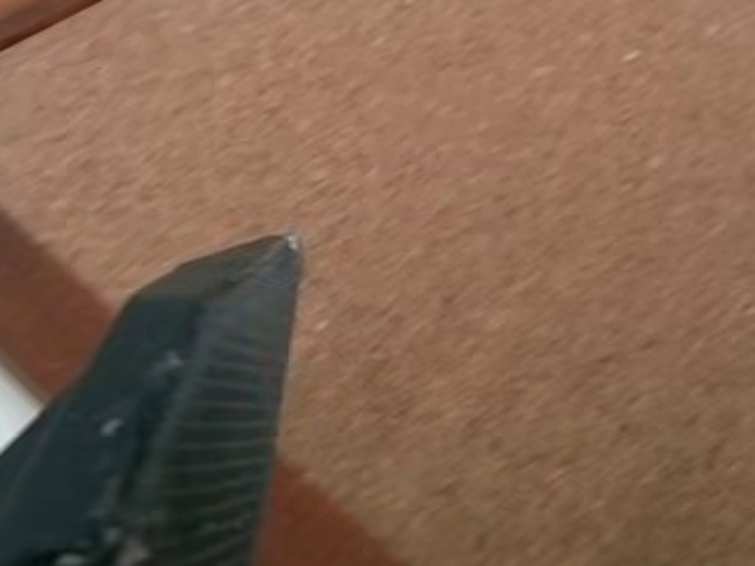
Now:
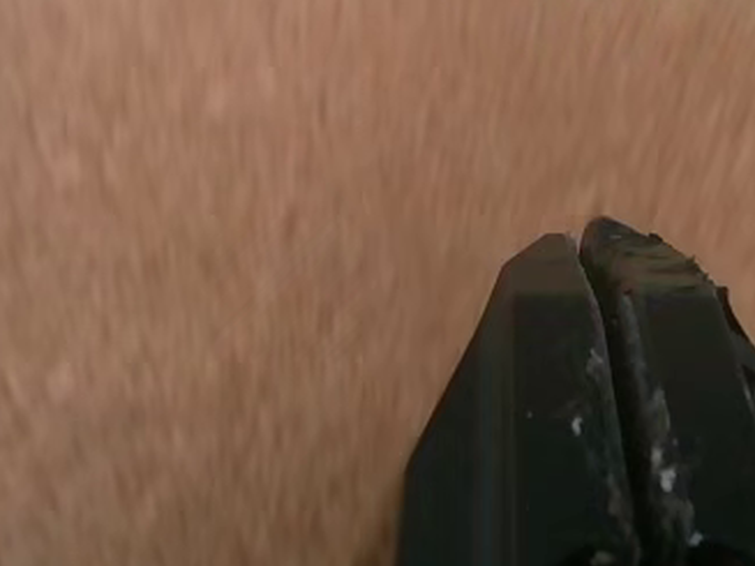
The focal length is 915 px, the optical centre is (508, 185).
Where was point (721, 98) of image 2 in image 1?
out of view
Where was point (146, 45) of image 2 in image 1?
out of view
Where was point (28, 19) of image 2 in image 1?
out of view
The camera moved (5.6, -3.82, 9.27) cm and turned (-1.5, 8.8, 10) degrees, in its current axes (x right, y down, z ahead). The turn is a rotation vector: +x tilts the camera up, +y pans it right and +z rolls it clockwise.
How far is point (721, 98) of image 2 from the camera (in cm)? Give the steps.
In image 1: out of view, so can't triangulate
Estimated depth ≈ 16.0 cm
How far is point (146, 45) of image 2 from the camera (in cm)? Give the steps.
In image 1: out of view, so can't triangulate
Estimated depth ≈ 15.8 cm
